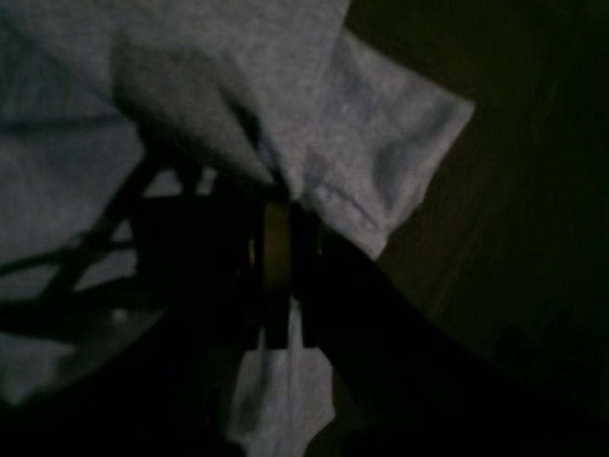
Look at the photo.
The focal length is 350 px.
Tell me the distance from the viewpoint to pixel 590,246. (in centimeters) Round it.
About 34 cm from the camera.
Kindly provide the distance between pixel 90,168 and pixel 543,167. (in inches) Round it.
They're about 12 in apart.
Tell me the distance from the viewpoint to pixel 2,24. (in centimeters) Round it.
It's 10 cm away.
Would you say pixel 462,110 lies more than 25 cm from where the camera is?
No
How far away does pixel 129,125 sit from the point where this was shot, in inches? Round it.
Estimated at 5 in.
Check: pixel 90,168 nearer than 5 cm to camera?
No
